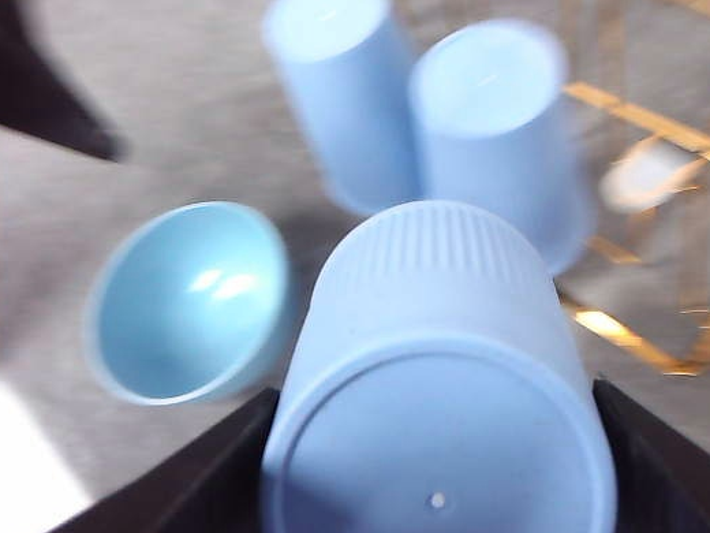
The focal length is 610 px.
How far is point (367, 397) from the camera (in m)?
0.090
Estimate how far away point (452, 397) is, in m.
0.090
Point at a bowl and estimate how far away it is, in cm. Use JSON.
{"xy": [191, 319], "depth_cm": 36.2}
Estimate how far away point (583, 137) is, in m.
0.351
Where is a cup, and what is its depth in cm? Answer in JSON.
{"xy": [437, 458], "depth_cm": 9.2}
